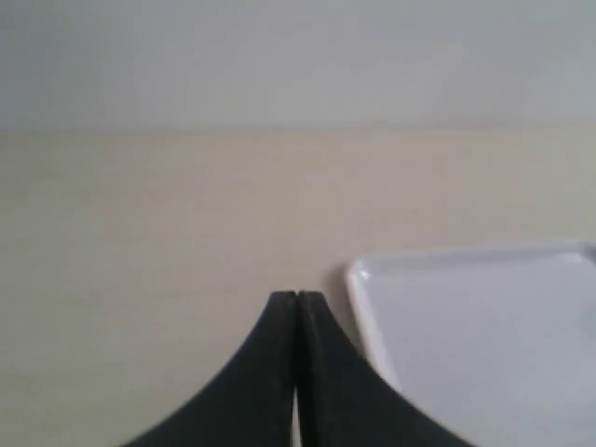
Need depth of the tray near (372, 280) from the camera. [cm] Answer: ~38.8 centimeters
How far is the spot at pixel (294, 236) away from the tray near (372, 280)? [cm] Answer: ~8.3 centimeters
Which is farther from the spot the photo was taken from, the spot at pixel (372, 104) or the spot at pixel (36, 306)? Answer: the spot at pixel (372, 104)
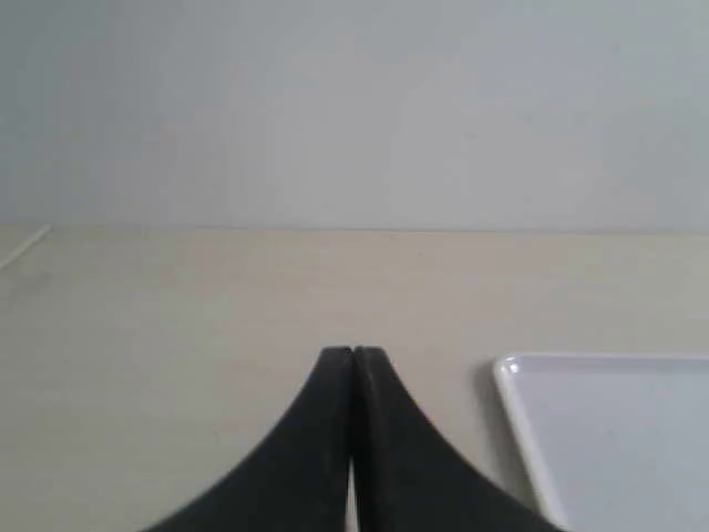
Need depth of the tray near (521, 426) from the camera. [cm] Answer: ~38.8 centimeters
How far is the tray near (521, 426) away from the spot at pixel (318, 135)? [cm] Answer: ~36.2 centimeters
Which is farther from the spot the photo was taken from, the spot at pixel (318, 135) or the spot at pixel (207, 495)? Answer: the spot at pixel (318, 135)
